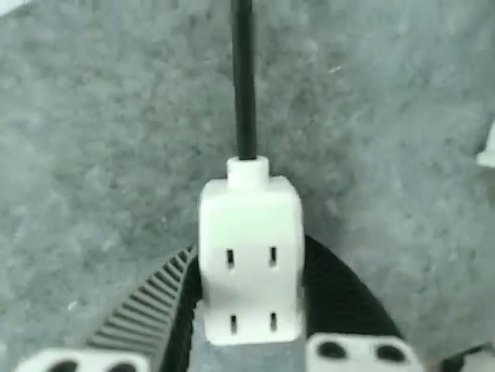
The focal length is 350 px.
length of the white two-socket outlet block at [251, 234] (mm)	56
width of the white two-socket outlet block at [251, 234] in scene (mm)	31
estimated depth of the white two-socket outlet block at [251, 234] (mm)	101
